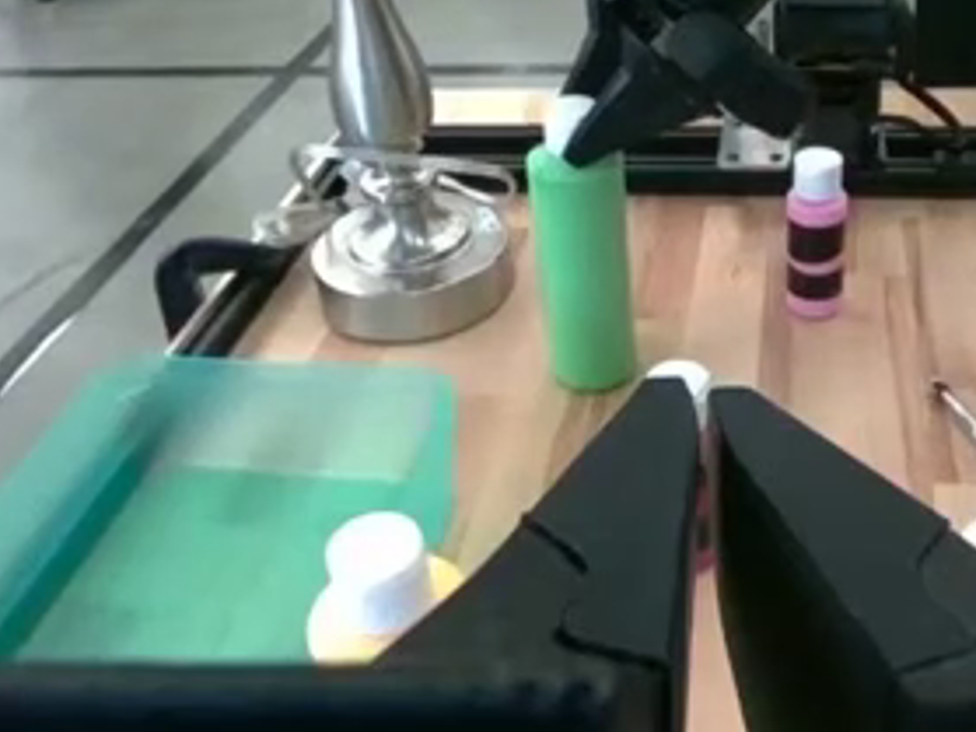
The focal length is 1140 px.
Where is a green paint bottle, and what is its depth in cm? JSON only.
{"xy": [585, 274], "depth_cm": 50.8}
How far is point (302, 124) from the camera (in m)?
2.49
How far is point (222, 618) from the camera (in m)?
0.45
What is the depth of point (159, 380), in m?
0.54
